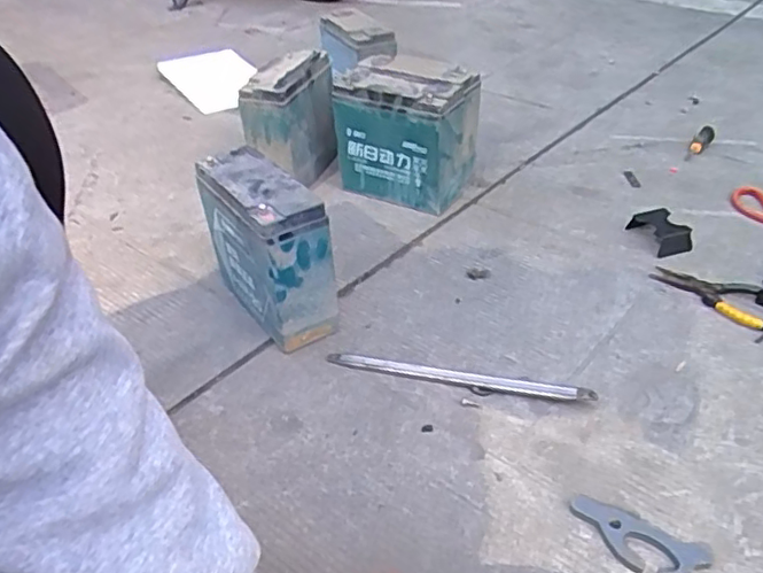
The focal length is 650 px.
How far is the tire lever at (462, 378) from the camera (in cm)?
70.0
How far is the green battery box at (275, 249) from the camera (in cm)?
75.1
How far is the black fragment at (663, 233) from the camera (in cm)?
90.2
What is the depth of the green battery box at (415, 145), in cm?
97.2
